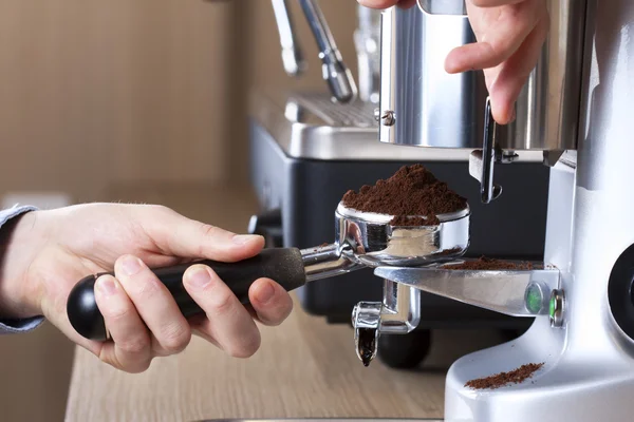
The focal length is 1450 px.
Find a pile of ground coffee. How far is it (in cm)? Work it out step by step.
Position in the image: (407, 197)
Edge pixels: (343, 197), (466, 199)
Size in pixels = √((466 − 343)² + (199 − 197)²) = 123 px
Actual size ≈ 6.4 cm
Depth = focal length × actual size ÷ size in pixels = 1450 × 6.4 ÷ 123 = 75.4 cm
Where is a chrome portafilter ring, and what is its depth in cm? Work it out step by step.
Position in the image: (401, 238)
Edge pixels: (336, 236), (468, 240)
Size in pixels = √((468 − 336)² + (240 − 236)²) = 132 px
Actual size ≈ 6.8 cm
Depth = focal length × actual size ÷ size in pixels = 1450 × 6.8 ÷ 132 = 74.7 cm
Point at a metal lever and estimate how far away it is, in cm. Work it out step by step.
Position in the image: (486, 159)
Edge pixels: (485, 203), (487, 97)
Size in pixels = √((487 − 485)² + (203 − 97)²) = 106 px
Actual size ≈ 5.4 cm
Depth = focal length × actual size ÷ size in pixels = 1450 × 5.4 ÷ 106 = 73.9 cm
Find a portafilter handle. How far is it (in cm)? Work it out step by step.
Position in the image: (229, 272)
Edge pixels: (67, 312), (360, 266)
Size in pixels = √((360 − 67)² + (312 − 266)²) = 297 px
Actual size ≈ 15.7 cm
Depth = focal length × actual size ÷ size in pixels = 1450 × 15.7 ÷ 297 = 76.6 cm
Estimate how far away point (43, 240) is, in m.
0.987
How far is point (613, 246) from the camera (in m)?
0.737
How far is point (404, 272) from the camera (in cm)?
75.3
